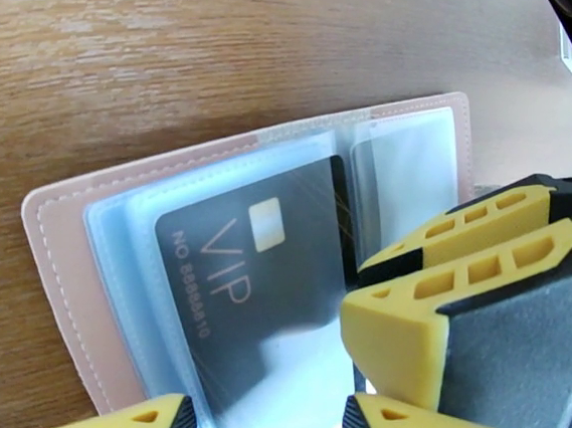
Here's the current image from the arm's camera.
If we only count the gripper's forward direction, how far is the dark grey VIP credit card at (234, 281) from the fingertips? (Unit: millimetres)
The dark grey VIP credit card at (234, 281) is 18 millimetres ahead.
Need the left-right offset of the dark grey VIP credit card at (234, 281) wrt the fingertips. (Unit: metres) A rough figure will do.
Roughly 0.01 metres to the left for the dark grey VIP credit card at (234, 281).
